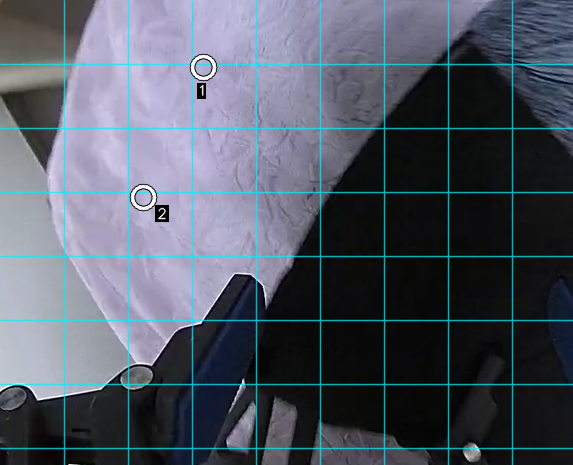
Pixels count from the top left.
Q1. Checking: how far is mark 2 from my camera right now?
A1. 0.239 m

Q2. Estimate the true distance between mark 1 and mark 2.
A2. 0.087 m

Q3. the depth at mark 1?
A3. 0.178 m

